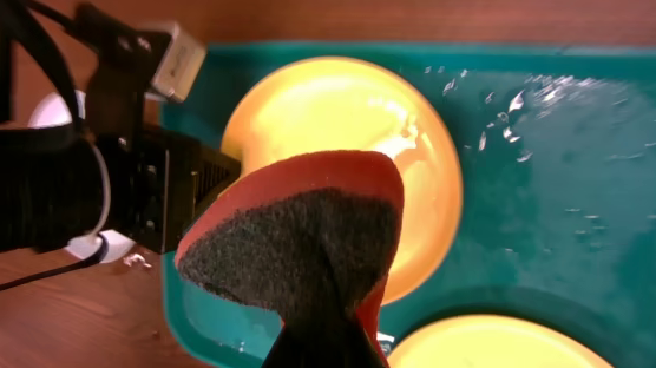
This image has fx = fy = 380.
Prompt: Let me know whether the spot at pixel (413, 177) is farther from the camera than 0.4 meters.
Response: no

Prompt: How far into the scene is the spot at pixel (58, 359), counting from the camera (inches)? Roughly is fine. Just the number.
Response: 20

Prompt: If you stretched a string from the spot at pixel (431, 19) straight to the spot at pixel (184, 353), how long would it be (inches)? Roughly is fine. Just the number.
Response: 16

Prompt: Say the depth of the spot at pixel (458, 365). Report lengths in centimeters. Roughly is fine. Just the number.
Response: 28

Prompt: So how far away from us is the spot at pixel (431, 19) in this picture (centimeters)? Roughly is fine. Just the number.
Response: 26

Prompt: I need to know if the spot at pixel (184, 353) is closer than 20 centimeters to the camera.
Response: no

